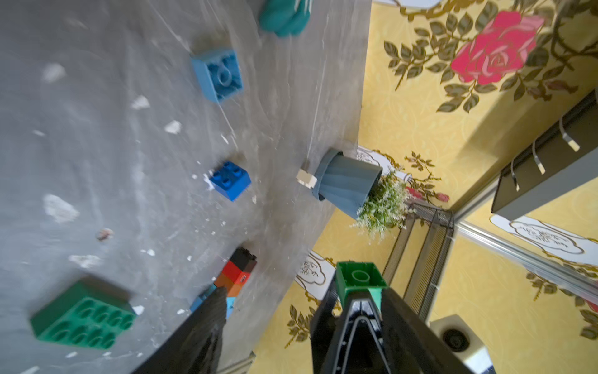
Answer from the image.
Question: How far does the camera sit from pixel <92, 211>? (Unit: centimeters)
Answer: 15.5 centimetres

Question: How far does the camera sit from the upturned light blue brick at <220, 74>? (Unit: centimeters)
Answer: 17.8 centimetres

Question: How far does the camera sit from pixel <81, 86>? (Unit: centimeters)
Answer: 12.5 centimetres

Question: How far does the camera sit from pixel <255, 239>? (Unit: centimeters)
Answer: 38.1 centimetres

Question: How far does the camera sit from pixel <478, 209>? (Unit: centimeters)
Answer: 68.4 centimetres

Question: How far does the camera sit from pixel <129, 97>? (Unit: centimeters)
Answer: 14.6 centimetres

